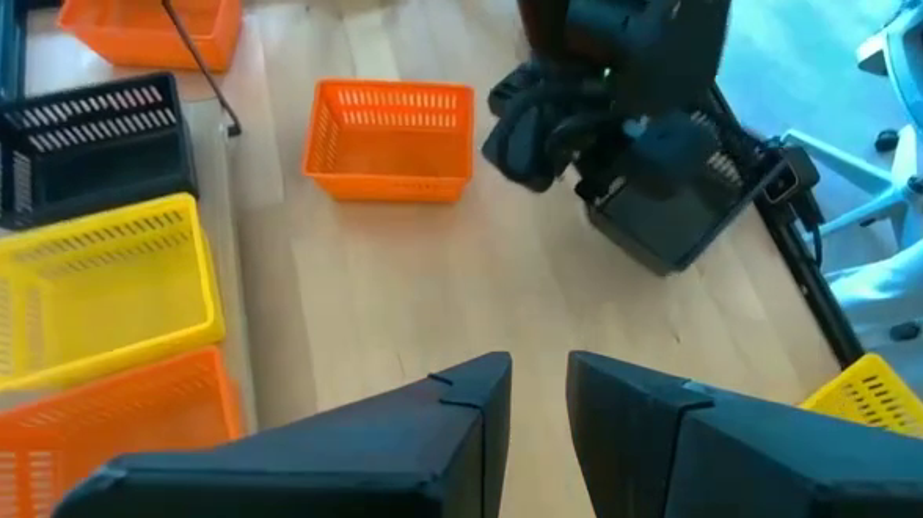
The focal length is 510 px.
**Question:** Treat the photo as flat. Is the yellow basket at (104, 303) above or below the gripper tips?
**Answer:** above

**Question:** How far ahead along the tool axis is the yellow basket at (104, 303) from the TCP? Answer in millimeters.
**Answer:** 286 mm

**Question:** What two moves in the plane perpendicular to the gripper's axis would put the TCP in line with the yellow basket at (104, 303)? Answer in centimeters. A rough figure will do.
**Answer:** 33 cm left; 10 cm down

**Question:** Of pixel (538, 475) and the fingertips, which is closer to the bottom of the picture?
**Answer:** pixel (538, 475)

